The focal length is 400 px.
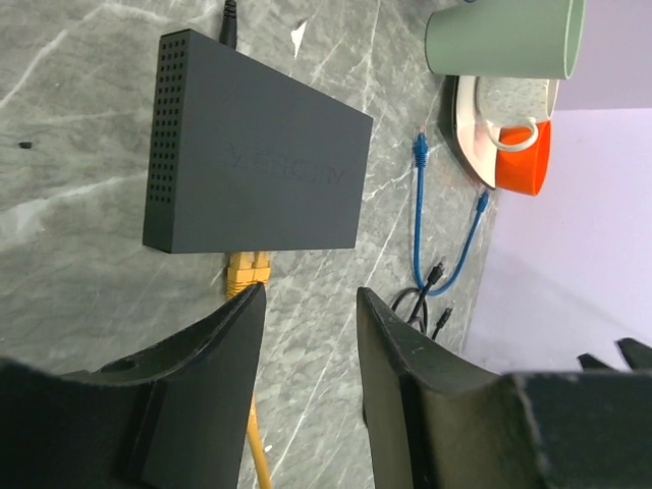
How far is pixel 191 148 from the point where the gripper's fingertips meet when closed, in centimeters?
8.8

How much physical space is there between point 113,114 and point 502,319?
73.0 centimetres

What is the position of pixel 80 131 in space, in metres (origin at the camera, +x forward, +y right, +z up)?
(0.165, -0.102, 0.048)

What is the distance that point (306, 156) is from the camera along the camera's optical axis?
0.244 metres

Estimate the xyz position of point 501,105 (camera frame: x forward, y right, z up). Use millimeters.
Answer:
(488, 218, 175)

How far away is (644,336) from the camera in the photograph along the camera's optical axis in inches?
24.08

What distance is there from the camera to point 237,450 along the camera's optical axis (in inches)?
4.35

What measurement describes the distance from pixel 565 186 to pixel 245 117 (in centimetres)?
70.7

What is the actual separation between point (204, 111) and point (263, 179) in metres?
0.050

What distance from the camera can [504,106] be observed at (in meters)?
0.487

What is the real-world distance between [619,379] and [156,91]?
20.3cm

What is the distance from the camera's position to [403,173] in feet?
1.341

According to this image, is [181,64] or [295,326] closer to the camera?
[181,64]

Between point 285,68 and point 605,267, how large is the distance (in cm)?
65.5

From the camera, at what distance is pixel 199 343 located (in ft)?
0.290

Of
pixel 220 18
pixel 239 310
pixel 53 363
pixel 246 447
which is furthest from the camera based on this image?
pixel 246 447

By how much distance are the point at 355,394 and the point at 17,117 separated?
0.354 metres

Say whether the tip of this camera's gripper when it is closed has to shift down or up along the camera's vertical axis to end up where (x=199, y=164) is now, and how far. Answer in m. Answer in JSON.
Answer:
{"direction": "up", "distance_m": 0.056}

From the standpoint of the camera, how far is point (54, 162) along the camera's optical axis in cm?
16.0

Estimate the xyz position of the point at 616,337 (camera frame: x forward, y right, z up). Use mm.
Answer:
(631, 468, -145)

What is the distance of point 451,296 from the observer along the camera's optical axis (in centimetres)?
60.5

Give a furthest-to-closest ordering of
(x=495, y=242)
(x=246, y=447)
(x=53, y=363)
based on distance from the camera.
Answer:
1. (x=495, y=242)
2. (x=246, y=447)
3. (x=53, y=363)

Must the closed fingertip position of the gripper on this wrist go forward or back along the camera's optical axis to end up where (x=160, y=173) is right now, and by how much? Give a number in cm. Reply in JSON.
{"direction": "forward", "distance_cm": 3.5}

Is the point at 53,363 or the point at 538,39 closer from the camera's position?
the point at 53,363

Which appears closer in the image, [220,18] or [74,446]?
[74,446]

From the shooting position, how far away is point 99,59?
16.6 cm

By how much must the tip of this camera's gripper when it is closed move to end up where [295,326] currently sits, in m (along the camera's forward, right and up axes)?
(0.156, -0.016, -0.043)
